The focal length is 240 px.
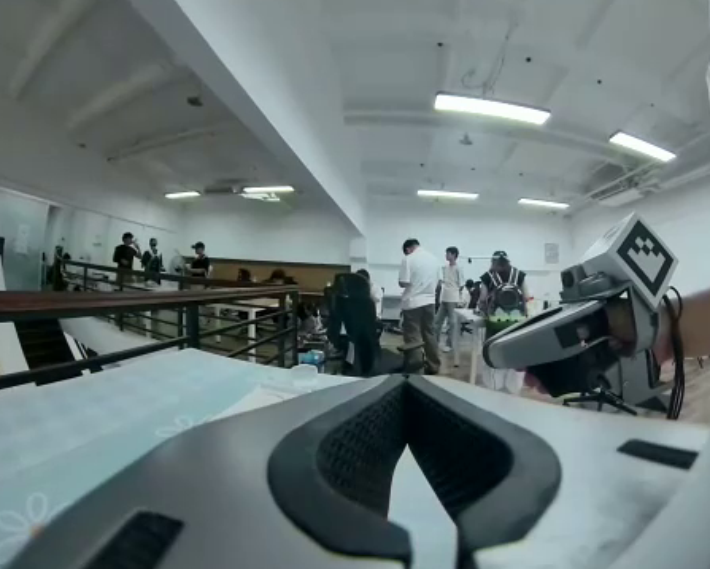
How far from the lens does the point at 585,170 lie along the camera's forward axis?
10.448 feet

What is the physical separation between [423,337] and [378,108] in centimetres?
328.9

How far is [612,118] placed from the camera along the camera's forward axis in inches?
71.44

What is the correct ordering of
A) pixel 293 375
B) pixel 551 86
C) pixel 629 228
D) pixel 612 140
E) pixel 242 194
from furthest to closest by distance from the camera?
1. pixel 242 194
2. pixel 551 86
3. pixel 612 140
4. pixel 293 375
5. pixel 629 228

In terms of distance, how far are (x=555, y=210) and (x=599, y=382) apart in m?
7.214

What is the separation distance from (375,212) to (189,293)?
5190mm

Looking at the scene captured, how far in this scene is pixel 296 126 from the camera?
1.943 meters

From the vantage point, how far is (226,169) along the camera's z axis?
504.2 centimetres

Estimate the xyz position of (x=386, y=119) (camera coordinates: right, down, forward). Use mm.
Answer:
(389, -2454, 3083)

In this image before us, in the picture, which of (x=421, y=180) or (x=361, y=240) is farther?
(x=361, y=240)

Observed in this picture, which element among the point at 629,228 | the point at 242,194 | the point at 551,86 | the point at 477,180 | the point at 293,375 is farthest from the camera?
the point at 242,194

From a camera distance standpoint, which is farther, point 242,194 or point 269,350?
point 242,194

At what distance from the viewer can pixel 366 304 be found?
1.738 meters

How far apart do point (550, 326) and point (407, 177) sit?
542.4 centimetres

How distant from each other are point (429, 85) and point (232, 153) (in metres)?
3.980

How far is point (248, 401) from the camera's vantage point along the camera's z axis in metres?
0.525

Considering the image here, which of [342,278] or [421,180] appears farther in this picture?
[421,180]

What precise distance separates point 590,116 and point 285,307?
505.6 centimetres

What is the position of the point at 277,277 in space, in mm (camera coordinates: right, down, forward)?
(-1451, -120, 4504)

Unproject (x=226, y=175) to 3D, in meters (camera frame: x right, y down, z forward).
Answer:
(-3.231, -2.547, 5.364)

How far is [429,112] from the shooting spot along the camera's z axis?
111.69 inches

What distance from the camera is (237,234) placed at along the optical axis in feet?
20.306

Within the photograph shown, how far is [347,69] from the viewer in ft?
7.840
